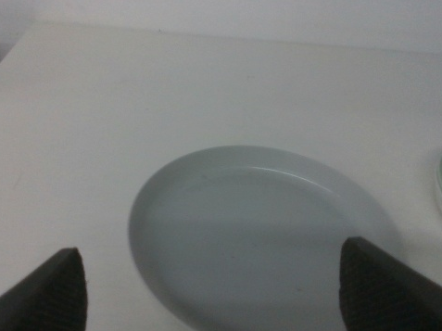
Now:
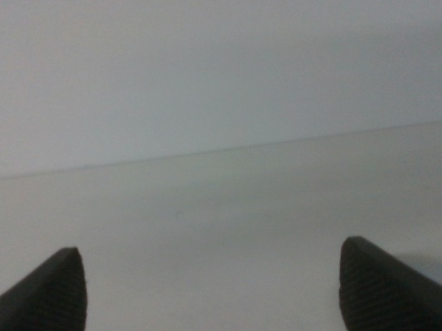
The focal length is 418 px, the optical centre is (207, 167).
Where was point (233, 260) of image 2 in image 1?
[302, 113]
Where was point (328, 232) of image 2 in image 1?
[411, 110]
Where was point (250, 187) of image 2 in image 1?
[326, 67]
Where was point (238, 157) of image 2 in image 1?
[315, 46]
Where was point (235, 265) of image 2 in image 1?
[304, 117]
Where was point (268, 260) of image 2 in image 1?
[341, 119]
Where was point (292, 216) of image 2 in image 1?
[371, 93]
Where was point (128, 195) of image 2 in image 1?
[195, 53]
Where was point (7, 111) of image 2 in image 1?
out of view
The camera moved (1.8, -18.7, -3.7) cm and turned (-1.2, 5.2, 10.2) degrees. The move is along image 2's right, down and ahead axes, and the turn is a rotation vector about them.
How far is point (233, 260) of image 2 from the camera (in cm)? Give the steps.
Match in image 1: (302, 113)
Lens distortion: small
With the camera's turn undone = (302, 113) rotated by (1.2, -5.2, -10.2) degrees = (252, 93)
Disparity in y = 93 - 260 = -167 px
Pixels from centre = 93 - 167 = -74 px
Depth = (focal length · move down - pixels from centre · move ahead) / disparity = (418 · (-18.7) - (-74) · (-3.7)) / (-167) = (-7816.6 - 273.8) / (-167) = -8090.4 / (-167) = 48.4 cm
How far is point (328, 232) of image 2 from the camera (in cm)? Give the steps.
Match in image 1: (411, 110)
Lens distortion: small
With the camera's turn undone = (411, 110) rotated by (1.2, -5.2, -10.2) degrees = (353, 73)
Disparity in y = 73 - 232 = -159 px
Pixels from centre = 73 - 167 = -94 px
Depth = (focal length · move down - pixels from centre · move ahead) / disparity = (418 · (-18.7) - (-94) · (-3.7)) / (-159) = (-7816.6 - 347.8) / (-159) = -8164.4 / (-159) = 51.3 cm
